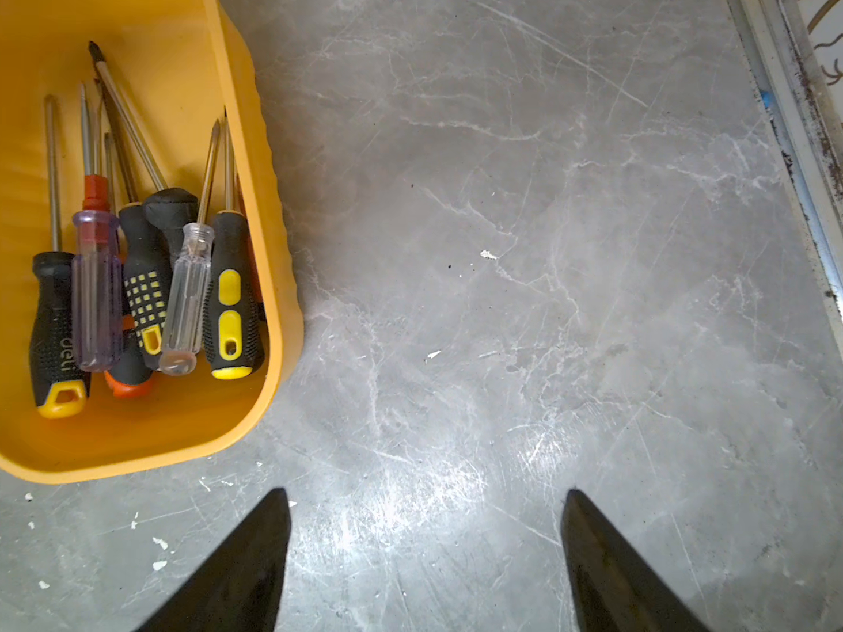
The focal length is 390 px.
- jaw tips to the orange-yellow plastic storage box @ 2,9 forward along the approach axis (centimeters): 18.3
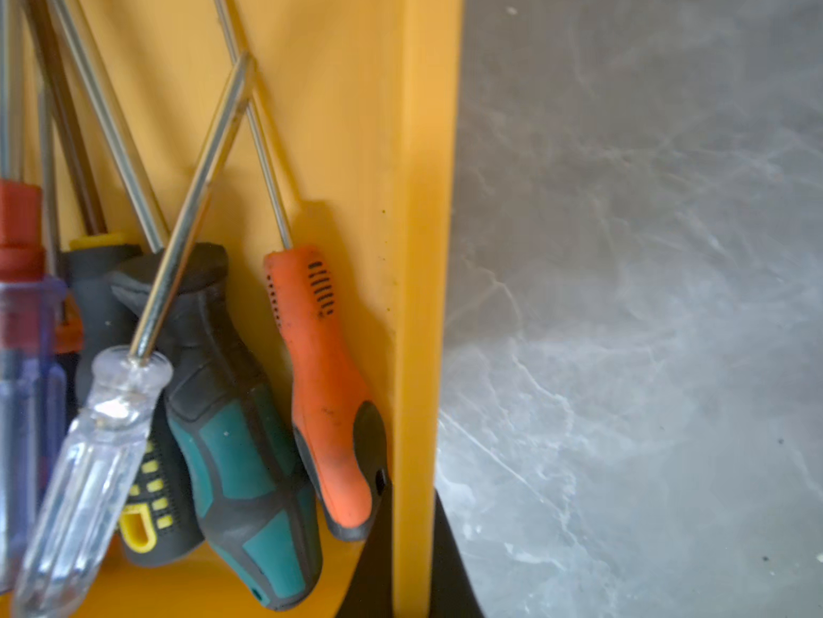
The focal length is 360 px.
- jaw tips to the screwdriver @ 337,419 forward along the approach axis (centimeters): 1.4
